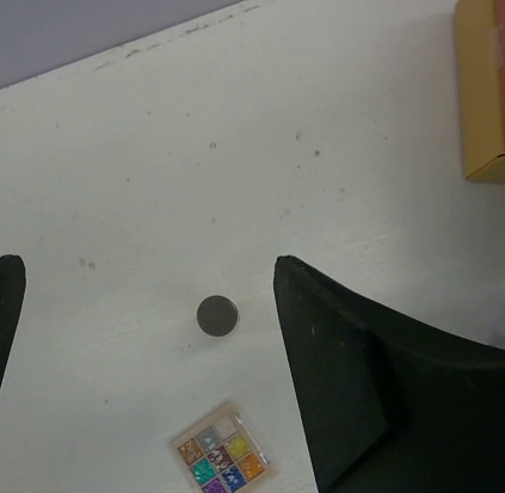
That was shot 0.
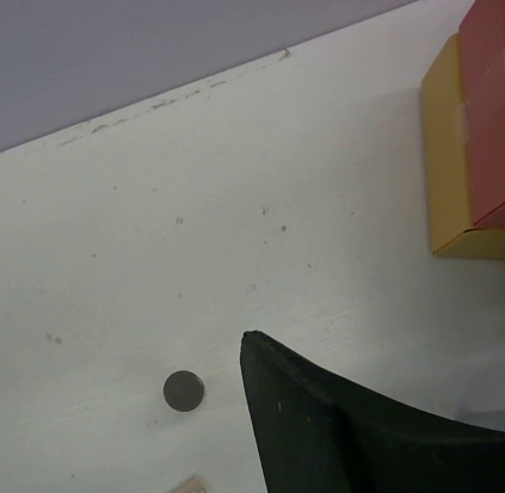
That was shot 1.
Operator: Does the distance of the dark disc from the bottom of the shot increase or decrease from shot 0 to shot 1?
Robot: decrease
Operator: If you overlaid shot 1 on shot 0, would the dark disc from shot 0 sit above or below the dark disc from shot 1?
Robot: above
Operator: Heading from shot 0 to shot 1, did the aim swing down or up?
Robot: up
